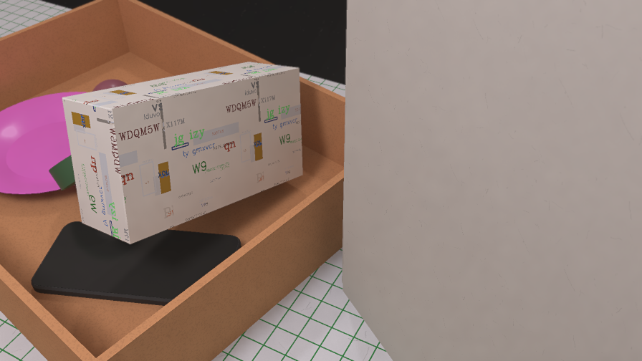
Input: What depth does the camera see the box at (182, 145) at?
(A) 29 cm
(B) 46 cm
Output: (B) 46 cm
Input: How far would I have to move to get from the box at (182, 145) to the phone at (127, 266) in a straight line?
(A) 11 cm
(B) 23 cm
Output: (A) 11 cm
Input: What's the distance from my viewpoint to the phone at (127, 266)?
(A) 50 cm
(B) 32 cm
Output: (A) 50 cm
Input: Compute the depth of point (137, 127) in camera coordinates.
(A) 86 cm
(B) 42 cm
Output: (B) 42 cm
Input: i need the depth for point (333, 126)
(A) 94 cm
(B) 58 cm
(C) 36 cm
(D) 153 cm
Output: (B) 58 cm
Input: Point (509, 327) closer than 50 cm to the lens?
(A) Yes
(B) No
Output: (A) Yes
Input: depth of point (302, 254)
(A) 9 cm
(B) 48 cm
(C) 28 cm
(D) 16 cm
Output: (B) 48 cm
